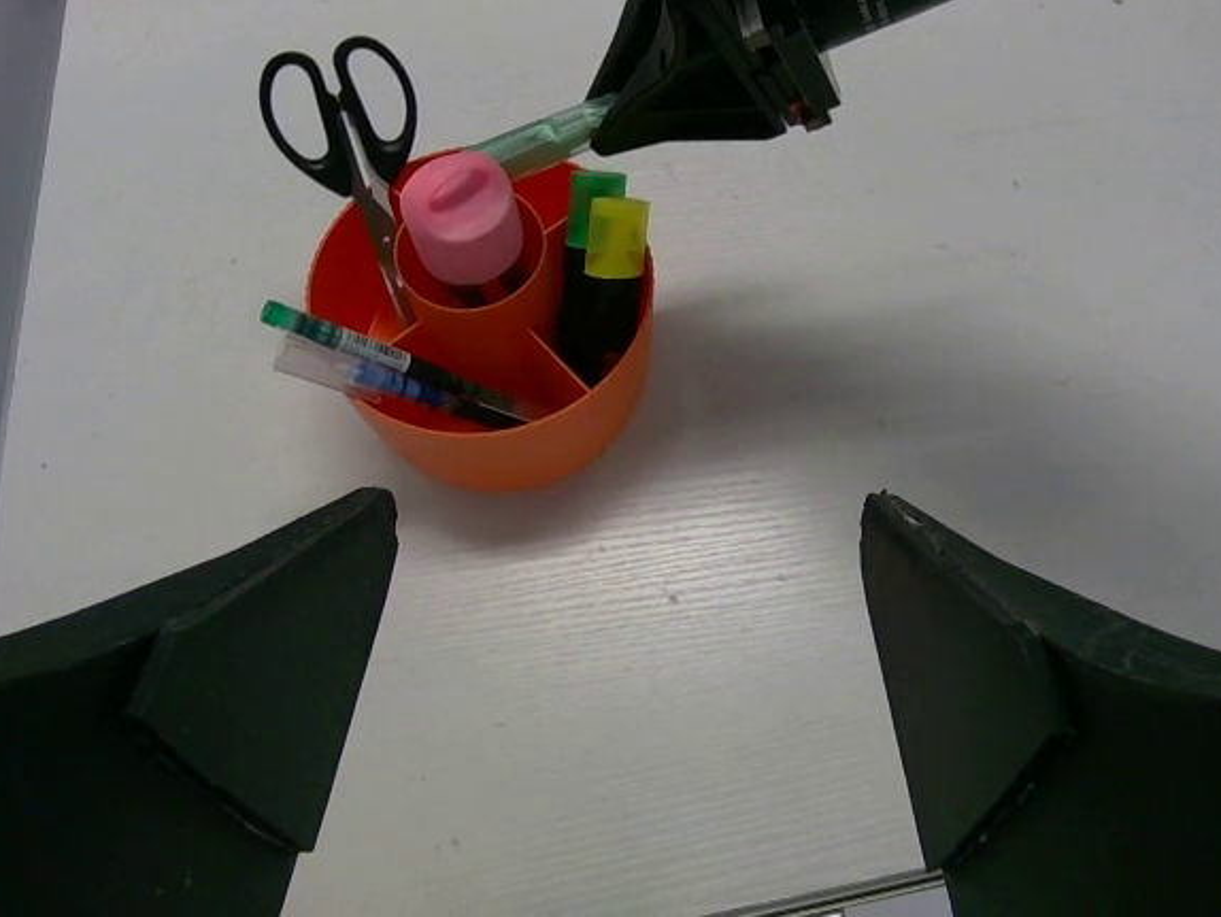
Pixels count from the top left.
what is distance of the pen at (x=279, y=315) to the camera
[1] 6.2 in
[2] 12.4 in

[2] 12.4 in

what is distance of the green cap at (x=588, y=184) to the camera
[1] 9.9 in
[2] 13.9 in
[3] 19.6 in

[2] 13.9 in

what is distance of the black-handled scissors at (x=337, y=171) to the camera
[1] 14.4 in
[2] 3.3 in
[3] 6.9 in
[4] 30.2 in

[1] 14.4 in

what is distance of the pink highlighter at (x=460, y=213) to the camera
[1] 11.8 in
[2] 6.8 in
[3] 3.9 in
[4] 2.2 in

[1] 11.8 in

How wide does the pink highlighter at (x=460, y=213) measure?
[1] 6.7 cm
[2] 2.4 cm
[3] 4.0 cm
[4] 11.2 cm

[3] 4.0 cm

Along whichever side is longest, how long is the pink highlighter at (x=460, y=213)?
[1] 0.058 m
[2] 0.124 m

[1] 0.058 m

